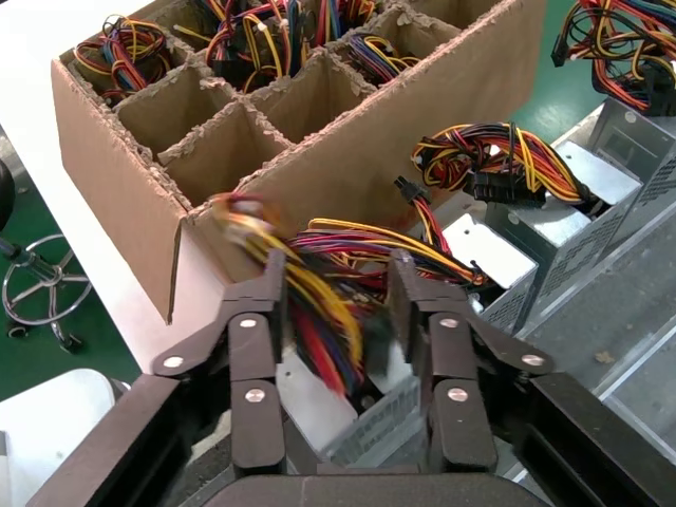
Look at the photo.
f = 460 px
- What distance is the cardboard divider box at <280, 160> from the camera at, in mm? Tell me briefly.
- That's 343 mm.
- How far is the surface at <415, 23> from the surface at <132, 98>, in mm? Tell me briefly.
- Approximately 275 mm.
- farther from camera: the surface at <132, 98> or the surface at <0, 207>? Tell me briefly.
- The surface at <0, 207> sits farther back.
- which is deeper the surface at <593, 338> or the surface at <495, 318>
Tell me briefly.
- The surface at <593, 338> is farther.
